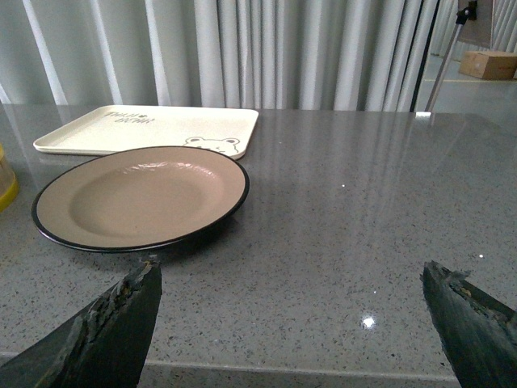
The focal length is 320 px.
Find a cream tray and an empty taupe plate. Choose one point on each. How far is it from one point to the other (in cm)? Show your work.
Cream tray: pixel (121, 129), depth ≈ 65.8 cm
Empty taupe plate: pixel (138, 194), depth ≈ 39.8 cm
Difference in the image plane ≈ 19.0 cm
Depth difference = 65.8 - 39.8 = 26.0 cm
Distance = √(difference in the image plane² + depth difference²) = √(19.0² + 26.0²) = 32.2 cm
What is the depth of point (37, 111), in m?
0.80
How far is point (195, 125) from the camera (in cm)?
67.8
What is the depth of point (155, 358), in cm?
23.0
